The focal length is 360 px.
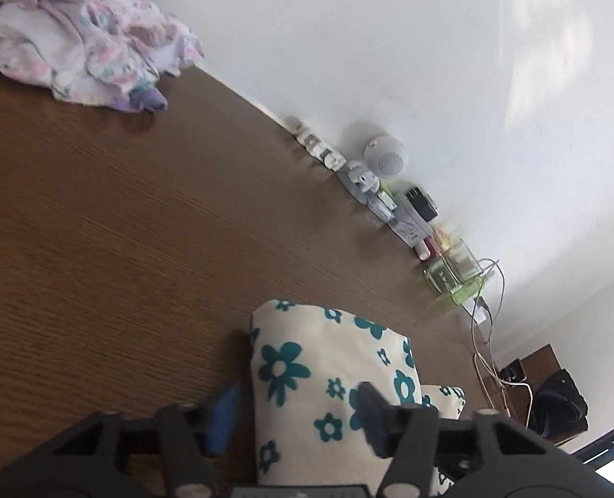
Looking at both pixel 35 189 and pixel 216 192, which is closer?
pixel 35 189

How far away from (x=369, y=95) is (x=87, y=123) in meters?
0.509

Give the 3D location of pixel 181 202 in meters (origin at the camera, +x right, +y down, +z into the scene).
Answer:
(-0.091, -0.036, 0.246)

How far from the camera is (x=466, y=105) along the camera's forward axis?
0.631 m

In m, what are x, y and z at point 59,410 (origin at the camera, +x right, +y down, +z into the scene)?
(-0.095, 0.057, 0.100)

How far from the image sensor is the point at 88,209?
0.174 meters

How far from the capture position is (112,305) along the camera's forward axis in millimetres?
150

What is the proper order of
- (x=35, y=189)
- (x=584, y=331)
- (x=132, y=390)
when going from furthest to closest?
(x=584, y=331), (x=35, y=189), (x=132, y=390)

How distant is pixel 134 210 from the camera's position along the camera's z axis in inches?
8.01

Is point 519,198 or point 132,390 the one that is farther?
point 519,198

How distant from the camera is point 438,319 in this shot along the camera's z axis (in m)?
0.588

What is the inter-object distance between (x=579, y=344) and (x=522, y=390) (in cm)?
78.9

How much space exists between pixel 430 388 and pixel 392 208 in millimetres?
453

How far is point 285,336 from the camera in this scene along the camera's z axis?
0.172 metres

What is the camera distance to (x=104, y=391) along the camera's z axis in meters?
0.120

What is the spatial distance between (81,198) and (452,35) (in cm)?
64.6

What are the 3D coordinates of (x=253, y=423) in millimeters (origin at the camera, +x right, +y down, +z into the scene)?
(-28, 91, 168)

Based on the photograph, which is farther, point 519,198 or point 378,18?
point 519,198

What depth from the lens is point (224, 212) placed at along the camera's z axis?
0.280 m

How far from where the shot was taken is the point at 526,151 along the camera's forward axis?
0.718 meters

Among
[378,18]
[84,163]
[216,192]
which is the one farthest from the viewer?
[378,18]

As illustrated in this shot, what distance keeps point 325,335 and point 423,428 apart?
0.103m

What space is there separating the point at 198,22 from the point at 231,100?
0.154m
